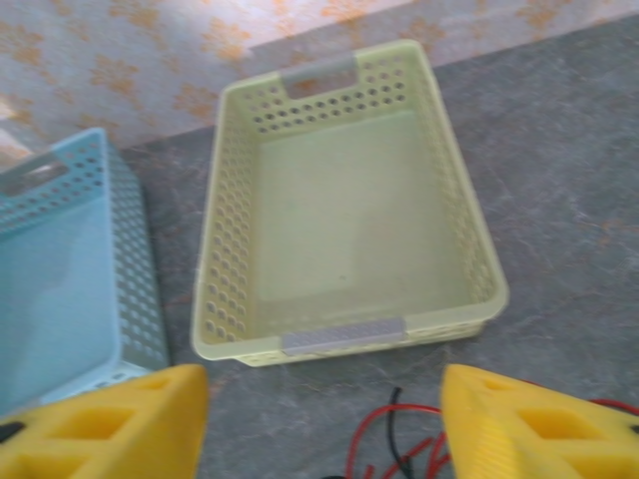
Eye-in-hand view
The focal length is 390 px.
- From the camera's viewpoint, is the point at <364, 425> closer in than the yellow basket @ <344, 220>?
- yes
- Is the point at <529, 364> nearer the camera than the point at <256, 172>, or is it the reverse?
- the point at <529, 364>
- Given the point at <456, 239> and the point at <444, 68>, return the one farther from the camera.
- the point at <444, 68>
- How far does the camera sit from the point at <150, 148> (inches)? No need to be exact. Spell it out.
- twenty-one inches
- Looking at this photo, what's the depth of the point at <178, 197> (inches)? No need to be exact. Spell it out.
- eighteen inches
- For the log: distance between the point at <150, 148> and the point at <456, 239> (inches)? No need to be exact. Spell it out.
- seventeen inches
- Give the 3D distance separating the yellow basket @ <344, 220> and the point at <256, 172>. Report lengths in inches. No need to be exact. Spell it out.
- five inches
